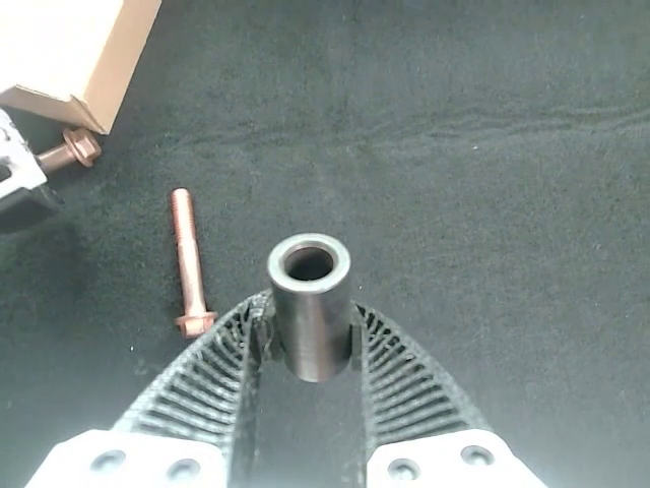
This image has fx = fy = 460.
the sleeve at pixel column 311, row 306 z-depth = 10.5 cm
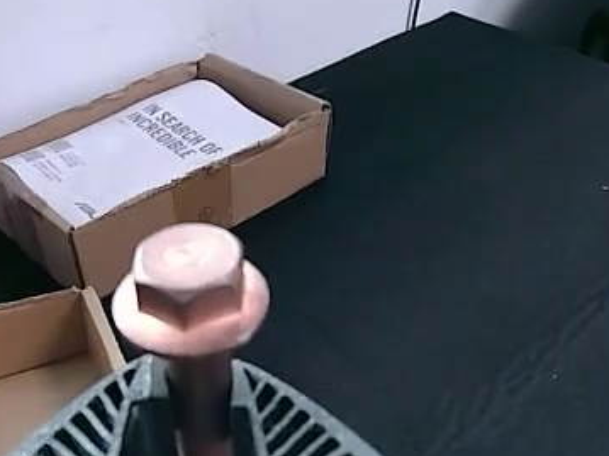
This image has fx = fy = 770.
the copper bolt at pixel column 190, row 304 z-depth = 10.3 cm
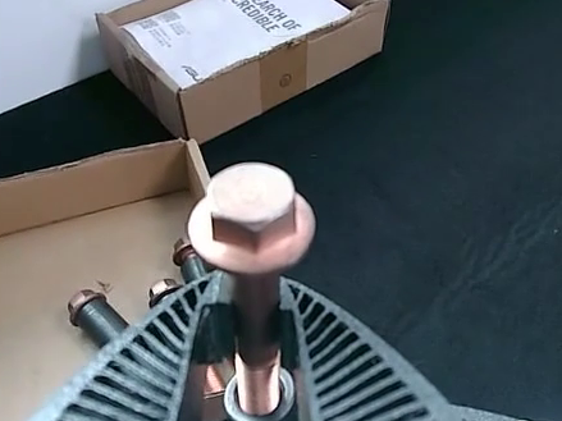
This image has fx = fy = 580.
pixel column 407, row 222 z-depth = 35.5 cm
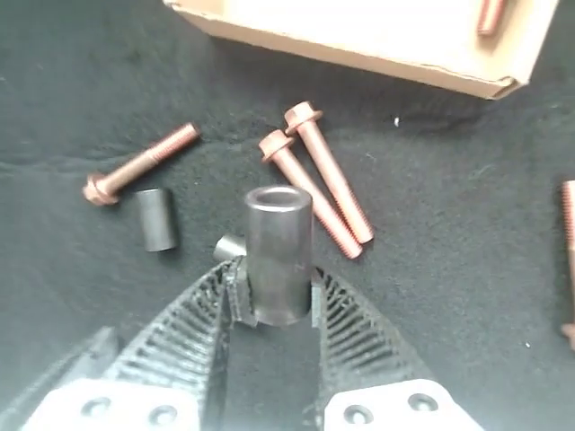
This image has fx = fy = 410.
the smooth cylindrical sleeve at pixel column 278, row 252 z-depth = 11.7 cm
